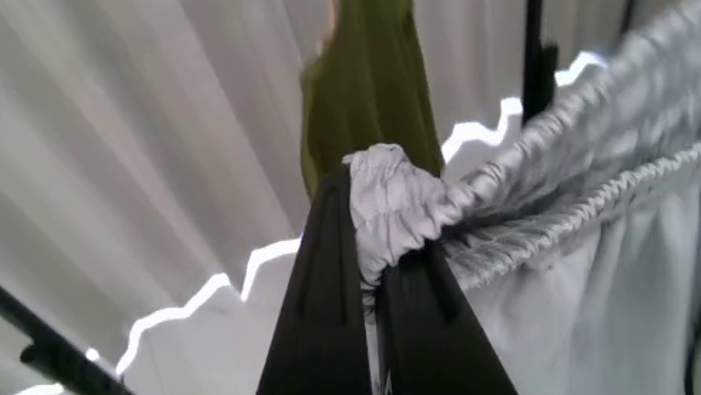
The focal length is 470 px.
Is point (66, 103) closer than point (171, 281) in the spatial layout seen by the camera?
Yes

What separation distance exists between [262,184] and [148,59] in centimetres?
47.0

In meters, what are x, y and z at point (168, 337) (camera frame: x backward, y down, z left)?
(-1.326, 0.413, 0.536)

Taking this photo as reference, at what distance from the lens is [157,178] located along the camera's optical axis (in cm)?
112.3

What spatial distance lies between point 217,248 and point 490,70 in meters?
1.037

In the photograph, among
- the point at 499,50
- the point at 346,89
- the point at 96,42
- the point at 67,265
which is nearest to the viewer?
the point at 346,89

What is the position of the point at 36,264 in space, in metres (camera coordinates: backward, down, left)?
(-1.049, 0.161, 0.752)

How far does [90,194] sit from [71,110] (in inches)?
8.41

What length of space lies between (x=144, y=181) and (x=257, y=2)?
0.508 m

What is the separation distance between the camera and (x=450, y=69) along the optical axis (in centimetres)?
144.7

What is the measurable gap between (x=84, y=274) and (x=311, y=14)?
876 mm

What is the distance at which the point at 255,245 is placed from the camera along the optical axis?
1414 mm

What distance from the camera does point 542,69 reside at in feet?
2.138

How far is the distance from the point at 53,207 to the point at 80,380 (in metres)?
0.651

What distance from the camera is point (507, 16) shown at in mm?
1439

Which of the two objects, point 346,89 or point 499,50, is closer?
point 346,89

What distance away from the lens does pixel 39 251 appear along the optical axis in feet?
3.421

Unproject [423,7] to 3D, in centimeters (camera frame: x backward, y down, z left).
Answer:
(-126.5, -51.7, -19.8)

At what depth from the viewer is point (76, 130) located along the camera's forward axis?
958mm

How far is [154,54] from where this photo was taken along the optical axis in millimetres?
964

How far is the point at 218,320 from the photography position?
133.4cm

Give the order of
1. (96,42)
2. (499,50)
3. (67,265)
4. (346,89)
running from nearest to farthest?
(346,89)
(96,42)
(67,265)
(499,50)

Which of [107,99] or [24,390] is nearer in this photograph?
[107,99]
